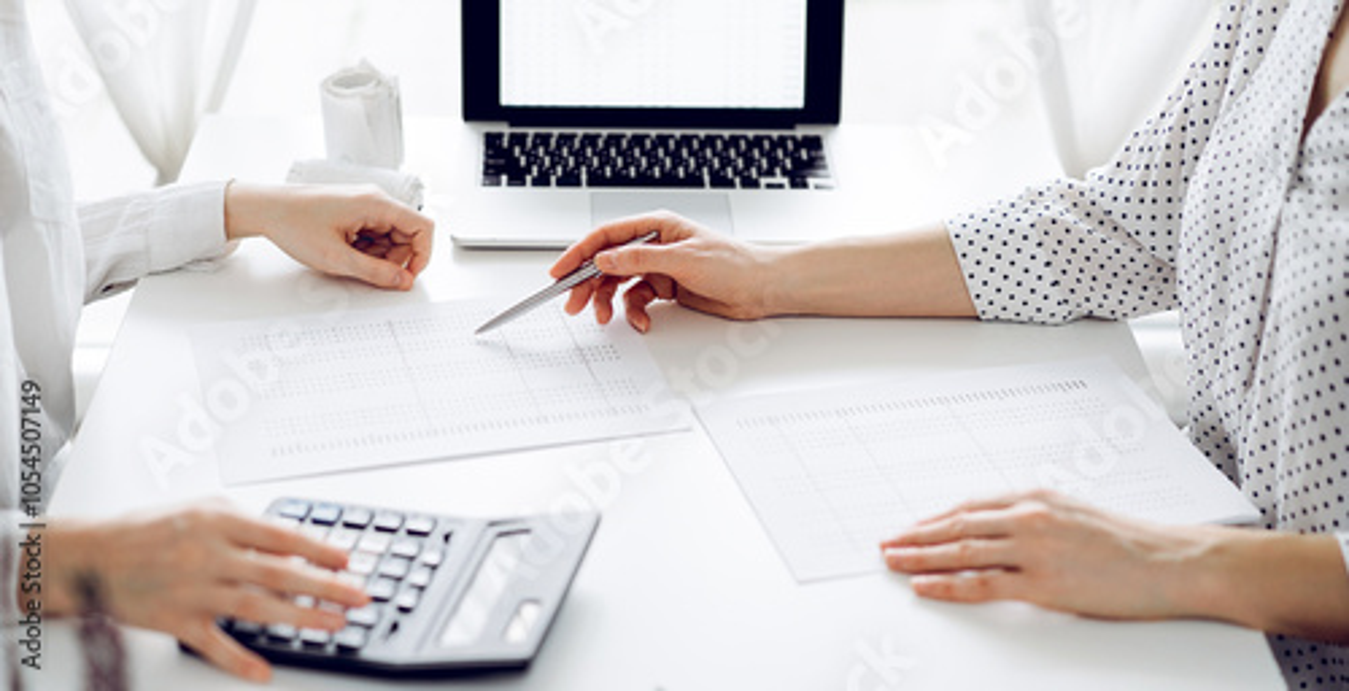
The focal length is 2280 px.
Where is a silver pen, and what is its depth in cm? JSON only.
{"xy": [557, 287], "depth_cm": 146.8}
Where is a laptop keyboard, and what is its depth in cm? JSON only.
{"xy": [654, 160], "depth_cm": 167.7}
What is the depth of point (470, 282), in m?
1.534
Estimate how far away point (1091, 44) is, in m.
1.964
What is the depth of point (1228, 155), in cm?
143.2
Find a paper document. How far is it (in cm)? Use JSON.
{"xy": [953, 457], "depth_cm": 134.5}
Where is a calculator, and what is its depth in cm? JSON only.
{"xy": [430, 589], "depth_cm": 120.0}
